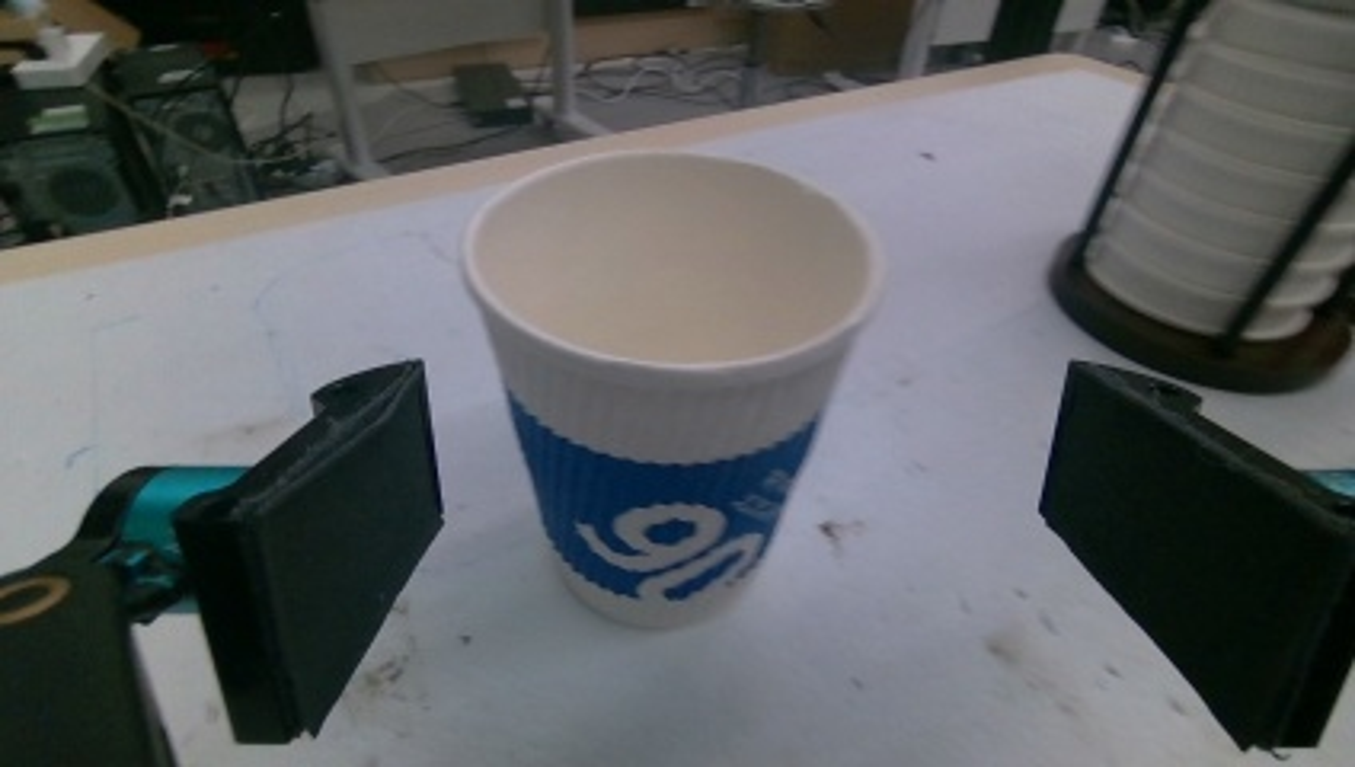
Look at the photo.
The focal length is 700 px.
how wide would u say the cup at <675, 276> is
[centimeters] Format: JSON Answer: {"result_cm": 6.8}
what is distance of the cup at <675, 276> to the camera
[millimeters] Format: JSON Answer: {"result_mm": 169}
